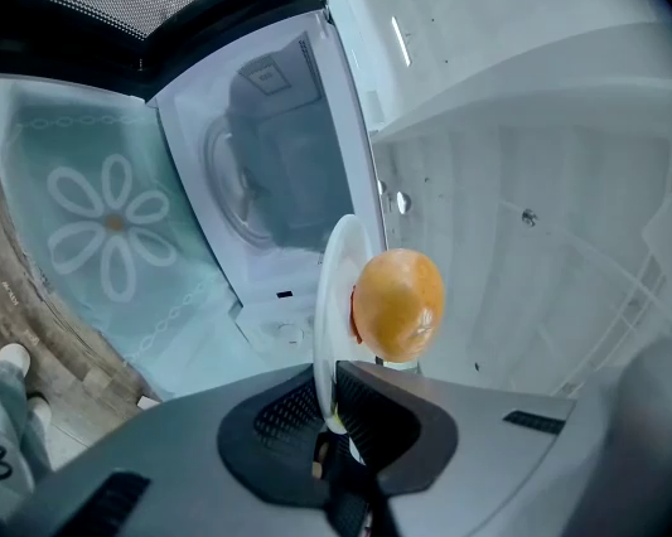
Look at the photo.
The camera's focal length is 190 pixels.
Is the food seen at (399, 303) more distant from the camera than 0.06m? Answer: yes
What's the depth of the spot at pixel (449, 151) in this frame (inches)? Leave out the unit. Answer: 121.9
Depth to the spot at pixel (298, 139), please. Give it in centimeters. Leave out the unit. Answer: 38.0
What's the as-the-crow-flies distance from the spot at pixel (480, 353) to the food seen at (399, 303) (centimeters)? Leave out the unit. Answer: 503.8
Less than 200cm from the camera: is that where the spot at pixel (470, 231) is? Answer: no
